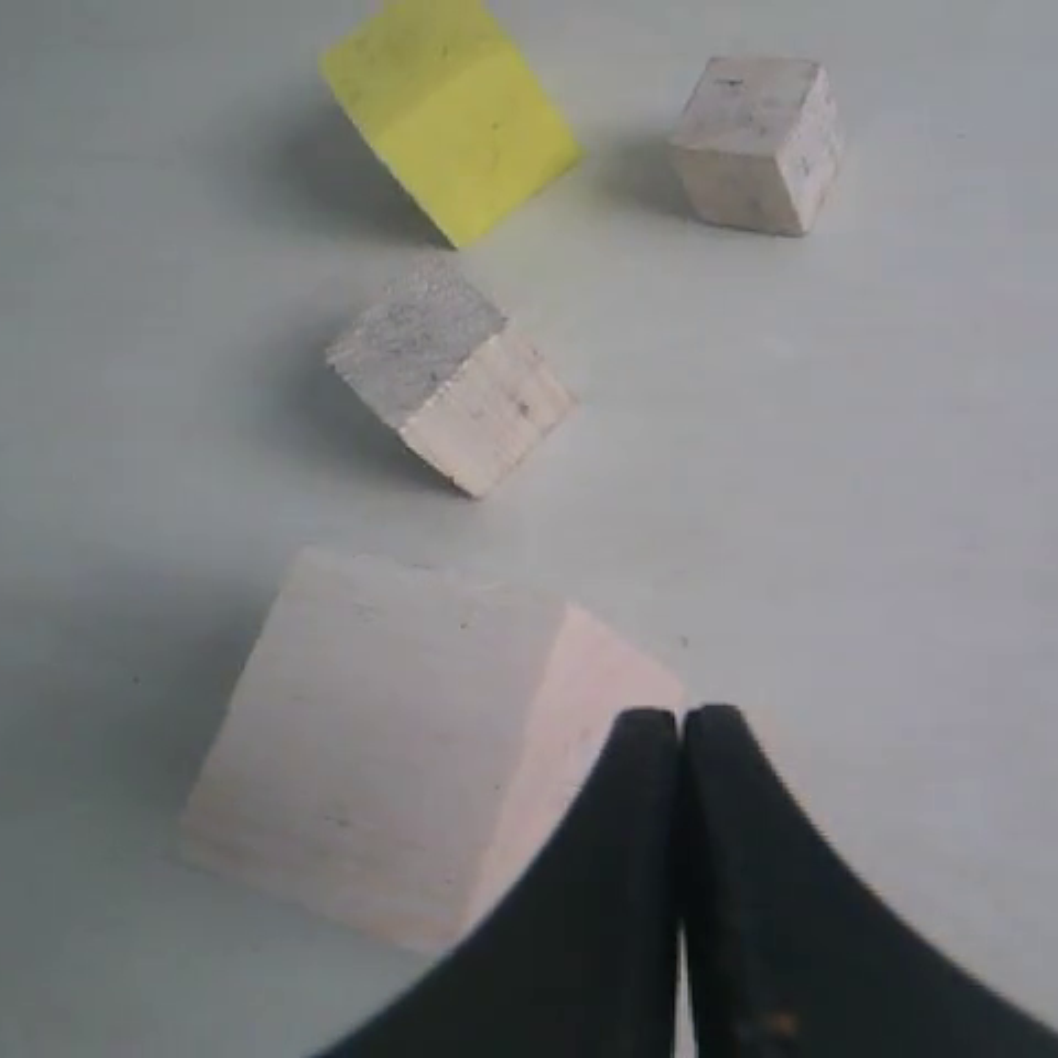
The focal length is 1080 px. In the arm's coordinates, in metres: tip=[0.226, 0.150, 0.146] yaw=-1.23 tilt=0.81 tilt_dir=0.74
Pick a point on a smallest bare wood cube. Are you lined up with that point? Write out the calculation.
Smallest bare wood cube: at (437, 362)
Where the gripper would land if lowered straight down: (913, 865)
Gap right in the picture ≈ -0.119 m
Gap up in the picture ≈ 0.134 m
Picture right, in the arm's axes = (cos(yaw), sin(yaw)) = (cos(-1.23), sin(-1.23)) = (0.334, -0.942)
Picture up, in the arm's axes = (-sin(yaw), cos(yaw)) = (0.942, 0.334)
Move = gap right * picture right + gap up * picture up = -0.119 * (0.334, -0.942) + 0.134 * (0.942, 0.334) = (0.086, 0.157) m
Goal = tip + move = (0.226, 0.150) + (0.086, 0.157) = (0.312, 0.307) m
Length of the move = sqrt(0.086^2 + 0.157^2) = 0.179 m
Lined up (within 0.02 m)? 0.179 >= 0.02, so no
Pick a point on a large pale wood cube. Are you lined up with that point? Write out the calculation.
Large pale wood cube: at (422, 715)
Where the gripper would land if lowered straight down: (913, 865)
Gap right in the picture ≈ -0.091 m
Gap up in the picture ≈ 0.027 m
Picture right, in the arm's axes = (cos(yaw), sin(yaw)) = (cos(-1.23), sin(-1.23)) = (0.334, -0.942)
Picture up, in the arm's axes = (-sin(yaw), cos(yaw)) = (0.942, 0.334)
Move = gap right * picture right + gap up * picture up = -0.091 * (0.334, -0.942) + 0.027 * (0.942, 0.334) = (-0.005, 0.095) m
Goal = tip + move = (0.226, 0.150) + (-0.005, 0.095) = (0.221, 0.245) m
Length of the move = sqrt((-0.005)^2 + 0.095^2) = 0.095 m
Lined up (within 0.02 m)? 0.095 >= 0.02, so no
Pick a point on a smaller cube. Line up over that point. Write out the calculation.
Smaller cube: at (754, 148)
Where the gripper would land if lowered straight down: (913, 865)
Gap right in the picture ≈ -0.031 m
Gap up in the picture ≈ 0.206 m
Picture right, in the arm's axes = (cos(yaw), sin(yaw)) = (cos(-1.23), sin(-1.23)) = (0.334, -0.942)
Picture up, in the arm's axes = (-sin(yaw), cos(yaw)) = (0.942, 0.334)
Move = gap right * picture right + gap up * picture up = -0.031 * (0.334, -0.942) + 0.206 * (0.942, 0.334) = (0.184, 0.098) m
Goal = tip + move = (0.226, 0.150) + (0.184, 0.098) = (0.410, 0.248) m
Length of the move = sqrt(0.184^2 + 0.098^2) = 0.208 m
Already lined up (within 0.02 m)? 0.208 >= 0.02, so no
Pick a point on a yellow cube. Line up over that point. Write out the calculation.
Yellow cube: at (433, 82)
Where the gripper would land if lowered straight down: (913, 865)
Gap right in the picture ≈ -0.137 m
Gap up in the picture ≈ 0.247 m
Picture right, in the arm's axes = (cos(yaw), sin(yaw)) = (cos(-1.23), sin(-1.23)) = (0.334, -0.942)
Picture up, in the arm's axes = (-sin(yaw), cos(yaw)) = (0.942, 0.334)
Move = gap right * picture right + gap up * picture up = -0.137 * (0.334, -0.942) + 0.247 * (0.942, 0.334) = (0.187, 0.212) m
Goal = tip + move = (0.226, 0.150) + (0.187, 0.212) = (0.413, 0.362) m
Length of the move = sqrt(0.187^2 + 0.212^2) = 0.283 m
Already lined up (within 0.02 m)? 0.283 >= 0.02, so no
